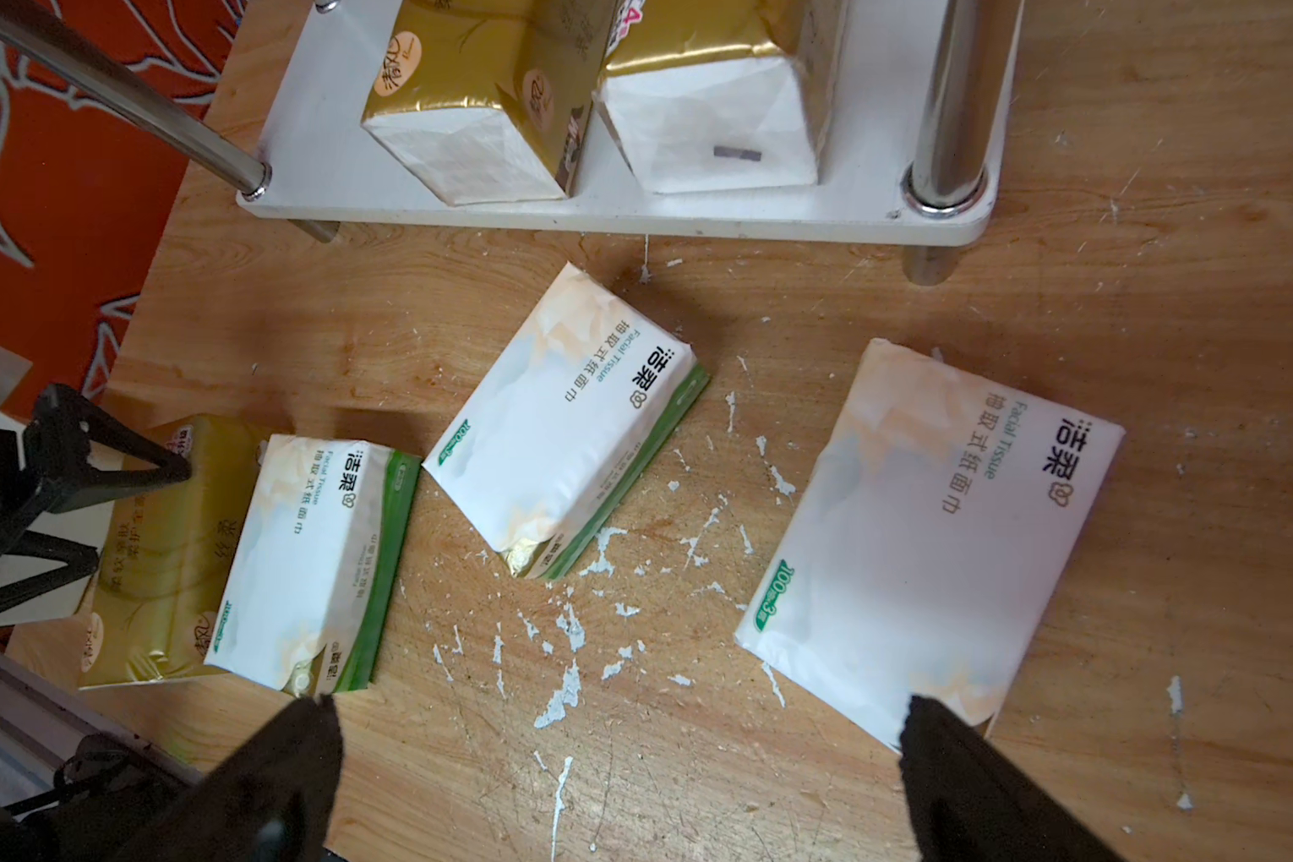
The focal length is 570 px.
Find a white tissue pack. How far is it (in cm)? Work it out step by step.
Location: (900, 600)
Edges: (846, 716), (999, 384)
Span in pixels = sqrt((999 - 846)^2 + (716 - 384)^2) = 366 px
Physical span ≈ 12.9 cm
Distance from the camera = focal length * physical span / span in pixels = 570 * 12.9 / 366 = 20.1 cm
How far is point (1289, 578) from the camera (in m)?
0.212
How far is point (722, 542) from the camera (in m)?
0.295
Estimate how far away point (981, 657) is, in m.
0.196
